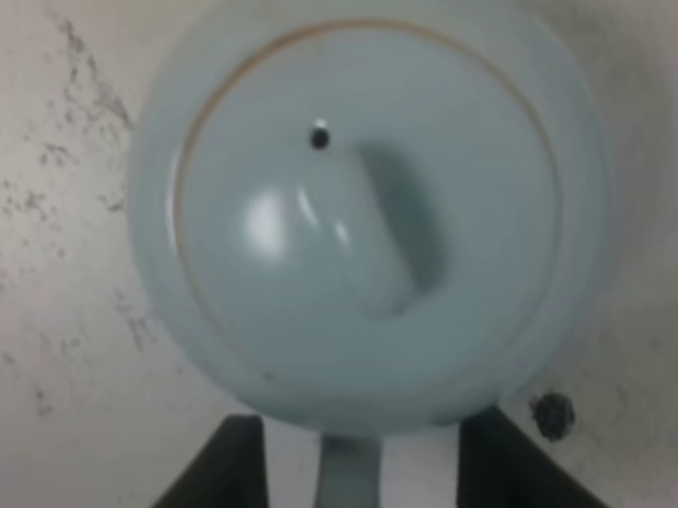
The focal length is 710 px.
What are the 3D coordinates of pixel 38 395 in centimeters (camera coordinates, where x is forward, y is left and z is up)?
(17.3, 7.3, -3.5)

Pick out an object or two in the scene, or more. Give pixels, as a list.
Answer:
- handle [349,495]

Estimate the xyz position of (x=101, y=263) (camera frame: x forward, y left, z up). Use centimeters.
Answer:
(16.6, 5.6, -0.2)

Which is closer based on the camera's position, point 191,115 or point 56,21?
point 191,115

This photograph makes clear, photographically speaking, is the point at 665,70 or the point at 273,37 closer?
the point at 273,37

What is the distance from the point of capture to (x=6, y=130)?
0.162 meters

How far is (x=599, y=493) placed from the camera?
0.170m

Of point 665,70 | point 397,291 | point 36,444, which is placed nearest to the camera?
point 397,291

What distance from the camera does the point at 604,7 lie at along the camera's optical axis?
0.150 m

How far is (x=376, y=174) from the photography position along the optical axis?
0.275ft

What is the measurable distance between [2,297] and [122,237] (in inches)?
1.30

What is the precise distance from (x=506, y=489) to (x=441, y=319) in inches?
0.94

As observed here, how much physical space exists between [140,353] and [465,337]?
0.340 ft

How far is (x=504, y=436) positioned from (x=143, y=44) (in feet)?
0.367

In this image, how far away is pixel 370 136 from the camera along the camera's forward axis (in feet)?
0.278

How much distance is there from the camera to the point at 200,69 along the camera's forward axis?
9.1 cm

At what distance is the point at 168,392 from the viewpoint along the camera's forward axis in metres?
0.171

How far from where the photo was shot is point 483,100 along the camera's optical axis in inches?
3.49
